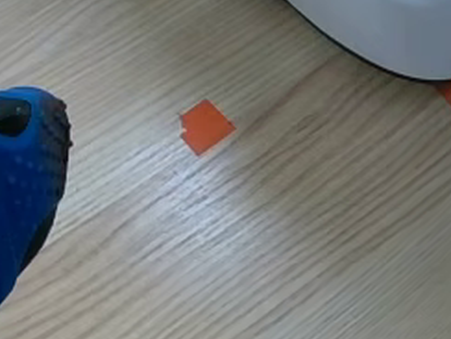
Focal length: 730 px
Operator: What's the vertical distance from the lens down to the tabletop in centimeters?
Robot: Approx. 27.3 centimeters
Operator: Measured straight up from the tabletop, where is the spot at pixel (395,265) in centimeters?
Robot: Approx. 0.0 centimeters
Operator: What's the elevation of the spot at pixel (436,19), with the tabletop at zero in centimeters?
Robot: Approx. 4.1 centimeters
